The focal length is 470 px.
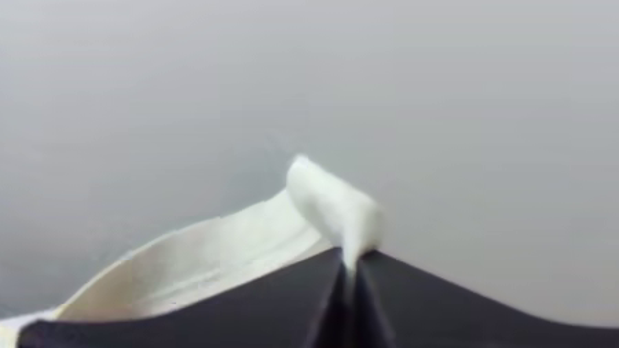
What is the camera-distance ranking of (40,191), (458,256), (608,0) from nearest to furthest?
1. (608,0)
2. (40,191)
3. (458,256)

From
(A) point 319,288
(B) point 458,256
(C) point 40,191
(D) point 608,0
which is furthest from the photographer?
(B) point 458,256

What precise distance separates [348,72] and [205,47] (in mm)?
136

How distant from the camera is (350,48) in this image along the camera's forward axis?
42.6cm

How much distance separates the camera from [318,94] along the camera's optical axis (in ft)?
1.454

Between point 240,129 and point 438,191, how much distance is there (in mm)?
217

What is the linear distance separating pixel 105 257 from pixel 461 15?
0.470m

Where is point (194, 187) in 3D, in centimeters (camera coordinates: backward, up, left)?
(-48.0, -1.5, 11.9)

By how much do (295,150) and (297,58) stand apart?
92 mm

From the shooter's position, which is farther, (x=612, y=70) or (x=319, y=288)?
(x=612, y=70)

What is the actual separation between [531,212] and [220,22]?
402 millimetres

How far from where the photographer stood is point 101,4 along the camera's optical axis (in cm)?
39.6

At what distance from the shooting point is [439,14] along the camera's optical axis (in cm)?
41.3

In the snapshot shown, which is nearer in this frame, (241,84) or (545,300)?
(241,84)

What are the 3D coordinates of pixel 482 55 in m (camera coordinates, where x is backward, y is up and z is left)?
(-0.432, 0.115, -0.169)

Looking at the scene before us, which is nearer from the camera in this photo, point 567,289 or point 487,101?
point 487,101

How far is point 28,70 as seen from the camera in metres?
0.419

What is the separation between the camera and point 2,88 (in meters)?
0.424

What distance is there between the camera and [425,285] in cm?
7.2

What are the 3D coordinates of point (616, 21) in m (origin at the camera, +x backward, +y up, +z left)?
(-0.415, 0.162, -0.333)

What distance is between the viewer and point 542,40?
1.395 feet

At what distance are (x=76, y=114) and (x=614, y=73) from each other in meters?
0.583

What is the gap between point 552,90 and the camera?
449 mm
